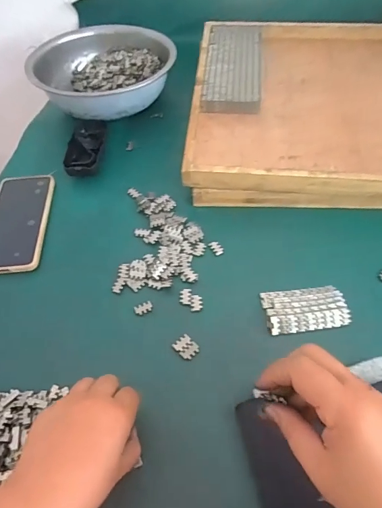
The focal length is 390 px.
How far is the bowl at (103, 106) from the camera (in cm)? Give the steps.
Opposite edges: (24, 65), (173, 65)
Actual size ≈ 25.1 cm
Size in pixels = 173 - 24 = 149 px
Depth = focal length · actual size / size in pixels = 390 · 25.1 / 149 = 65.7 cm
